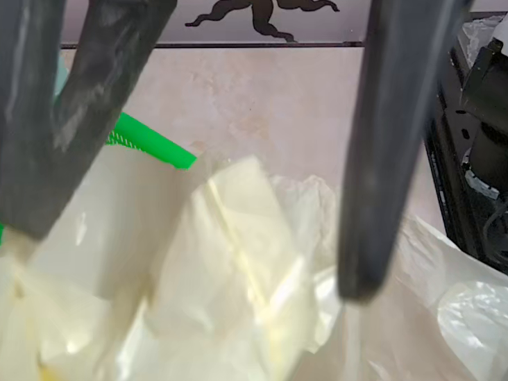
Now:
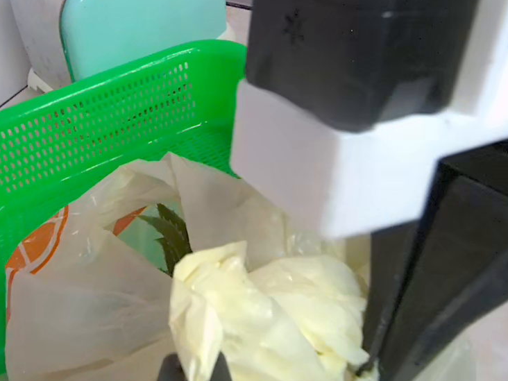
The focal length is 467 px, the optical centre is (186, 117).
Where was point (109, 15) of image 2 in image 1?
out of view
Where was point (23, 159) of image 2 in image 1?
out of view
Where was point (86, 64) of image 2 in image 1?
out of view
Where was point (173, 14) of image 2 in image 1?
hidden
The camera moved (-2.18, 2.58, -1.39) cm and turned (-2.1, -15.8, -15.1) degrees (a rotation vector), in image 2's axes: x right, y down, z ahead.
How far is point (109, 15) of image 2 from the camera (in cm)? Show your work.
Same point in image 1: out of view, so can't triangulate
Estimated depth ≈ 53.3 cm
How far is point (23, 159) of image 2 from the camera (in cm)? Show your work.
Same point in image 1: out of view, so can't triangulate
Estimated depth ≈ 52.0 cm
